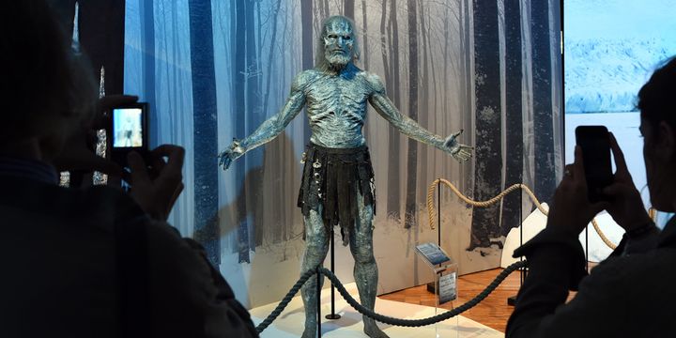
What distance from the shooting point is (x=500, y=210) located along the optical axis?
6.72m

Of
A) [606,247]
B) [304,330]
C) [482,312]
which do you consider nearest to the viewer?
[304,330]

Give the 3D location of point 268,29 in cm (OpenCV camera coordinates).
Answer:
(-55, -109, 523)

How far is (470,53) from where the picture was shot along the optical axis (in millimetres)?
6500

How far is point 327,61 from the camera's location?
448 cm

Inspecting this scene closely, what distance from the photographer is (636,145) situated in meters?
5.97

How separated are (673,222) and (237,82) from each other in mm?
4203

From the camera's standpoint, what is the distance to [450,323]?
5.03 meters

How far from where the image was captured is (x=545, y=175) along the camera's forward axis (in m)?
6.81

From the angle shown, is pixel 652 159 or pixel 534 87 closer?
pixel 652 159

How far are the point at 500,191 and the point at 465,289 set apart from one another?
3.65ft

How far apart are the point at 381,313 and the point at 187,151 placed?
2003 mm

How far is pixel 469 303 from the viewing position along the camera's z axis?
10.4ft

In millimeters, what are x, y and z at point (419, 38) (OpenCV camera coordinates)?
(743, -1190, 6121)

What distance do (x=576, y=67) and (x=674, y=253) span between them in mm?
5622

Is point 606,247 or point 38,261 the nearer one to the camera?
point 38,261

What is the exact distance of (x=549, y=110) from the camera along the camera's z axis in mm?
6758

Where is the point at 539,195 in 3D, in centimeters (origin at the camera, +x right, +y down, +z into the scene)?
(206, 27, 684)

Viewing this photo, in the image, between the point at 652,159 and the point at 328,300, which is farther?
the point at 328,300

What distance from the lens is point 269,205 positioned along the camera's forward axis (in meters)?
5.31

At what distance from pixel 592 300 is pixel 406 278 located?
5177mm

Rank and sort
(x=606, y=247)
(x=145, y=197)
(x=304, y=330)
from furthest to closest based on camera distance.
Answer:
1. (x=606, y=247)
2. (x=304, y=330)
3. (x=145, y=197)

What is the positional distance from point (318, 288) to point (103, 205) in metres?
2.69
